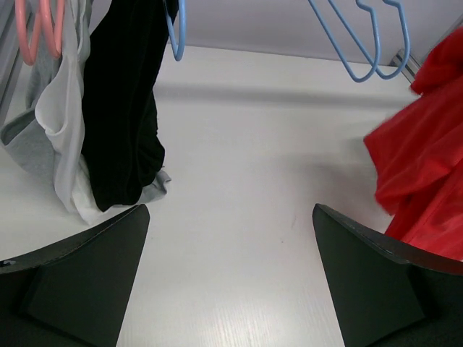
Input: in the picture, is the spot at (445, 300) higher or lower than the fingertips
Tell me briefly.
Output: The spot at (445, 300) is lower in the picture.
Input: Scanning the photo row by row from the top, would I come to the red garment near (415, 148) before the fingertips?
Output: Yes.
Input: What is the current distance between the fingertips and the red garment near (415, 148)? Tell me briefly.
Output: The distance separating the red garment near (415, 148) from the fingertips is 314mm.
